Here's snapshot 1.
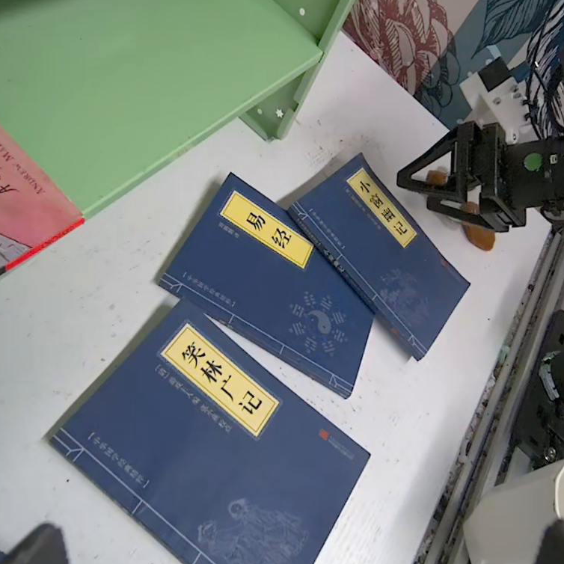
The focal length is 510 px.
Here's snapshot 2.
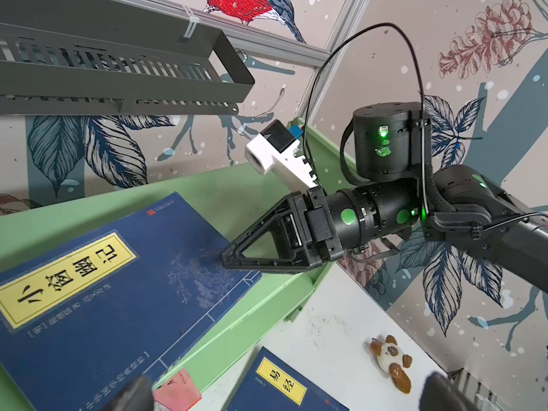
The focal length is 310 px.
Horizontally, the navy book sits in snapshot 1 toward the left.
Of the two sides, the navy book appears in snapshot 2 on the left.
